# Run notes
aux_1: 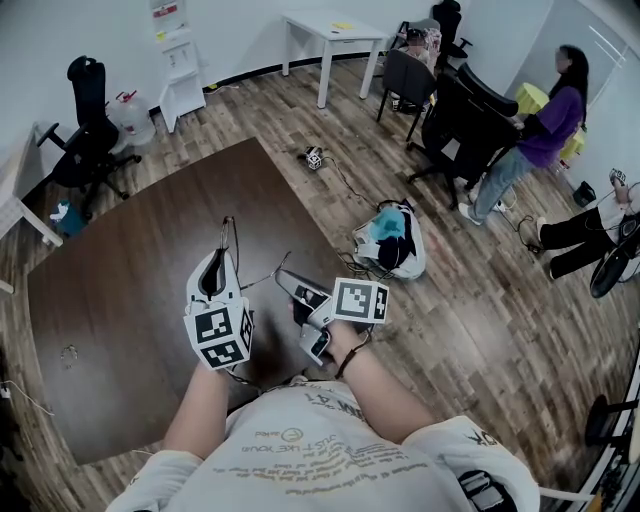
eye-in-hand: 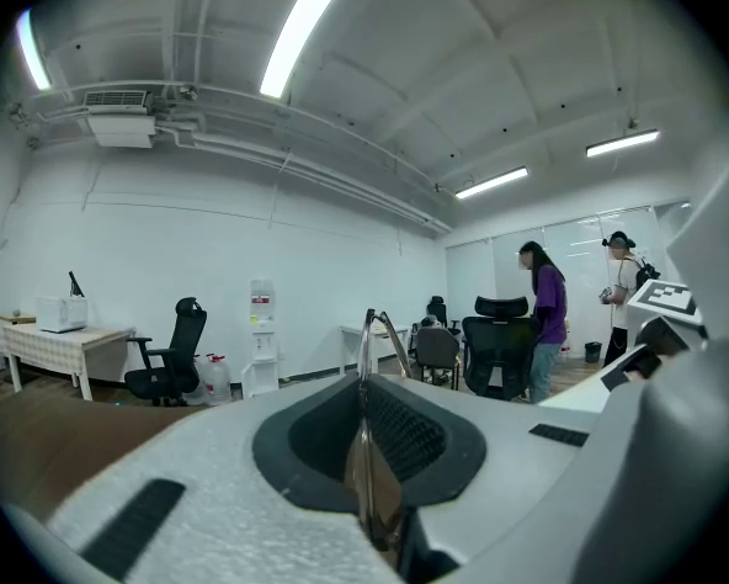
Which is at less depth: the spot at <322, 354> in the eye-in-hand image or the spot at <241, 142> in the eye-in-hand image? the spot at <241, 142> in the eye-in-hand image
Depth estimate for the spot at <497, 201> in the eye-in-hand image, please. ~3.00 m
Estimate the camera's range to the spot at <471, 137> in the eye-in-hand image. ~2.16 m
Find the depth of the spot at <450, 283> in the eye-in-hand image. ~3.96 m
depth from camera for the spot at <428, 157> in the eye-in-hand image ~2.77 m
